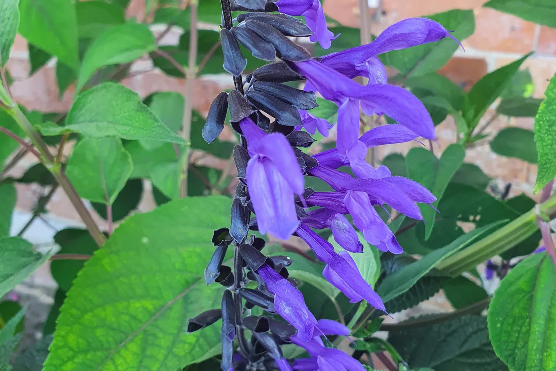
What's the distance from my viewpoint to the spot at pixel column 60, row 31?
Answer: Somewhere near 39.4 centimetres.
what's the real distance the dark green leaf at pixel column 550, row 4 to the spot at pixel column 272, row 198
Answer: I'd say 26.1 centimetres.
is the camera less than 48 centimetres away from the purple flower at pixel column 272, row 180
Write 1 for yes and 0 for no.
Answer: 1
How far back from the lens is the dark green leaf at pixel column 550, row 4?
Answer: Close to 39.0 centimetres.
